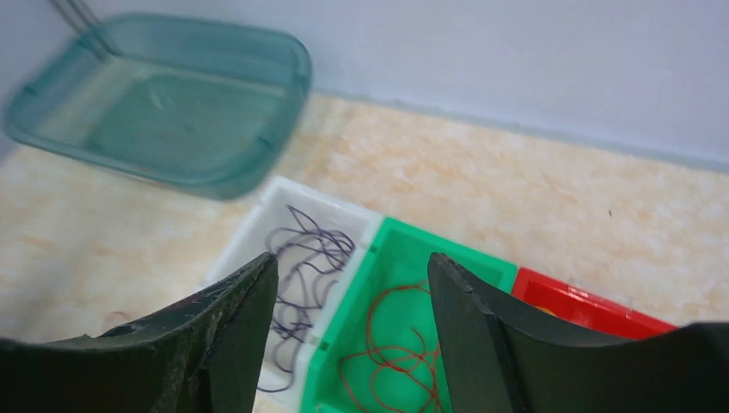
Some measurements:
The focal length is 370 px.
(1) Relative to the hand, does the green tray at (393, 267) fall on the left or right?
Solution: Right
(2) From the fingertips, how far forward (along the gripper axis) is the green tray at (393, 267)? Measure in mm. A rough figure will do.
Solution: 121 mm
